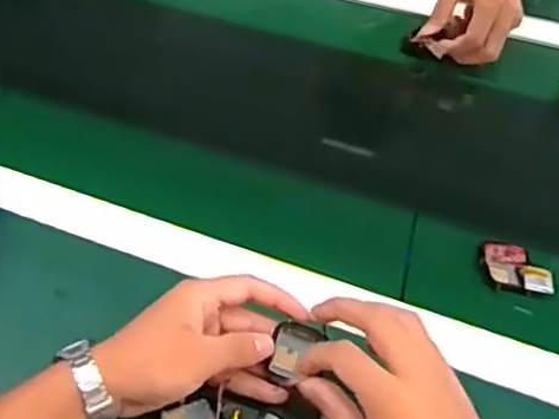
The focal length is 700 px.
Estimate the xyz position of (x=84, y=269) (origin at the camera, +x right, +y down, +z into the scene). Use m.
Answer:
(-0.170, 0.052, 0.588)

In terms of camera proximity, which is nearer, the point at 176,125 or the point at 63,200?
the point at 63,200

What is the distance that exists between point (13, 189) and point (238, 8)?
400mm

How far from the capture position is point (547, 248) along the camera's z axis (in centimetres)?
103.5

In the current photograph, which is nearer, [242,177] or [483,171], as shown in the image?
[242,177]

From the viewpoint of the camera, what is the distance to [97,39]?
0.777 metres

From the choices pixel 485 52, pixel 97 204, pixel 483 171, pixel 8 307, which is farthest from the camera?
pixel 483 171

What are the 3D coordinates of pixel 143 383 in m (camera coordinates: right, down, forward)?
(-0.084, 0.103, 0.424)

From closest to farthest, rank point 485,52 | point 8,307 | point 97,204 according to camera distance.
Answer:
1. point 8,307
2. point 97,204
3. point 485,52

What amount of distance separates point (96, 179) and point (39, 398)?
264mm

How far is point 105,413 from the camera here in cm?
43.3

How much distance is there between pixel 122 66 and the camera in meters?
0.793

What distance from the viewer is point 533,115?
0.795 metres

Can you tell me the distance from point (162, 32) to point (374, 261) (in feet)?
1.269

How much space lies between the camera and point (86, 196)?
0.621 metres

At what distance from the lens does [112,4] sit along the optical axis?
78.9 centimetres

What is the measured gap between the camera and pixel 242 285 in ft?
1.559

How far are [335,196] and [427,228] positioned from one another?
0.079 meters

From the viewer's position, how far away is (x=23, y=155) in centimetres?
62.5

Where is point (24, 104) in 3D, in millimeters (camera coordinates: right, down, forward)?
(-256, -104, 656)

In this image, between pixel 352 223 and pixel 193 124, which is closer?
pixel 352 223

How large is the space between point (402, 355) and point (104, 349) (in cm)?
17.7

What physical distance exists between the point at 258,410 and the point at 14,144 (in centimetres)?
32.9
